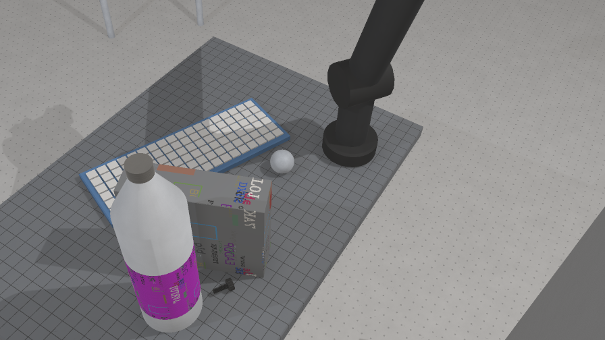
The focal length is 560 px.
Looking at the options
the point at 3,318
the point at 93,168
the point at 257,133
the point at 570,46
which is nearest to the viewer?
the point at 3,318

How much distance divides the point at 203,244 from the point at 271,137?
294mm

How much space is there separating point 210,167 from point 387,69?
0.348 metres

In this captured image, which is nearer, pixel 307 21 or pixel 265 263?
pixel 265 263

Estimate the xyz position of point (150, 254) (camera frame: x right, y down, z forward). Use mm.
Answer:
(-176, 98, 649)

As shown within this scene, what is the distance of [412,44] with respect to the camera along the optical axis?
2465mm

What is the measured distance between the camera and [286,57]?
2.350 metres

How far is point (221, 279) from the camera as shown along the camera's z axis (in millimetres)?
861

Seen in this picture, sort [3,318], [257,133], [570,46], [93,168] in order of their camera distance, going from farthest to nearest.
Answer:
[570,46], [257,133], [93,168], [3,318]

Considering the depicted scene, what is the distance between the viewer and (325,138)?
102.9cm

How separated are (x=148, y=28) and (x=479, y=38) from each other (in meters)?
1.466

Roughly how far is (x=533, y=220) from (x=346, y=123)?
113.5 centimetres

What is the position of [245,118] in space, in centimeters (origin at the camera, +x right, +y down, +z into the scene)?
(-11.0, -9.9, 108.0)

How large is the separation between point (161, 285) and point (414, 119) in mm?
1600

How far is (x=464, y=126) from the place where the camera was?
6.995ft

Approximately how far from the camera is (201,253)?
83.9cm

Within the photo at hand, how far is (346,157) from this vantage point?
100.7cm

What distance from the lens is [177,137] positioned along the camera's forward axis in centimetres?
103.2

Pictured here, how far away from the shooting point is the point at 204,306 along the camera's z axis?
2.722 feet

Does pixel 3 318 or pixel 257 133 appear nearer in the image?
pixel 3 318

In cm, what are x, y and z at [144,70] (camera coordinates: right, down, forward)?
(-62.9, -39.7, 224.3)

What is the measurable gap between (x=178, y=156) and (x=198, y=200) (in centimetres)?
27.7
